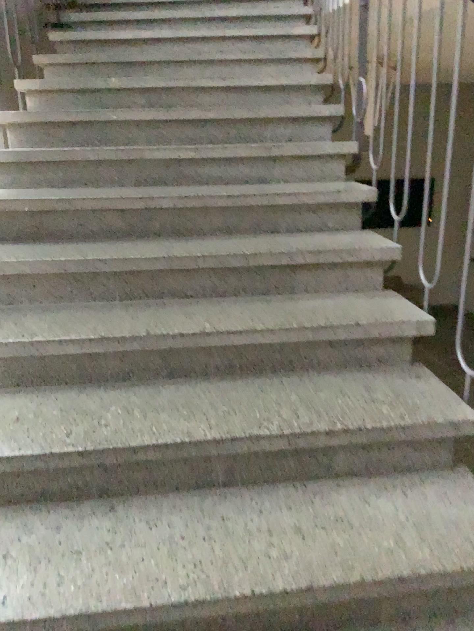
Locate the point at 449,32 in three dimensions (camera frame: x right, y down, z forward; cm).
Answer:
(56, -73, 138)

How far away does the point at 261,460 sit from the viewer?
51.1 inches

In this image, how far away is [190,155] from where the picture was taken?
221 cm

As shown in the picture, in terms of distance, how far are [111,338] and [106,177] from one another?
1.00m

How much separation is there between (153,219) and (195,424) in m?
0.95

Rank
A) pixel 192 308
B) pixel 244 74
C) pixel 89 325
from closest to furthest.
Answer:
pixel 89 325
pixel 192 308
pixel 244 74

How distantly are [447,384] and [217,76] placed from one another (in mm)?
2150

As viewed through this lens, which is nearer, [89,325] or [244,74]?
[89,325]

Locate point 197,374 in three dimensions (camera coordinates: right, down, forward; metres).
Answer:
(-0.11, 0.19, 1.55)

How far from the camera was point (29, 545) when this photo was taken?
45.1 inches

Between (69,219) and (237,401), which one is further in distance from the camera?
(69,219)

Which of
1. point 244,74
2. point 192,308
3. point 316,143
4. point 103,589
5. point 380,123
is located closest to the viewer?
point 103,589

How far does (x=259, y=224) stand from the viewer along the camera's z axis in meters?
2.00

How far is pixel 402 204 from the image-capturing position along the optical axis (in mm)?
1839

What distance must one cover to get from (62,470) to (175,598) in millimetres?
436

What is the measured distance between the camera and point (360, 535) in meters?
1.15

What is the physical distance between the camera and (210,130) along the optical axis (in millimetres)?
2441

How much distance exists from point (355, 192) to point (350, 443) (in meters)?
1.07

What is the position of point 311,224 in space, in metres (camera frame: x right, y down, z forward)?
(0.29, -0.32, 2.01)

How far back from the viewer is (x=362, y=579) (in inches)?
41.6

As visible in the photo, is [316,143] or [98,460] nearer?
[98,460]

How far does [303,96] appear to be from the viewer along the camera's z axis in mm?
2721

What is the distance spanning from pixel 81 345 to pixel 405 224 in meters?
1.17
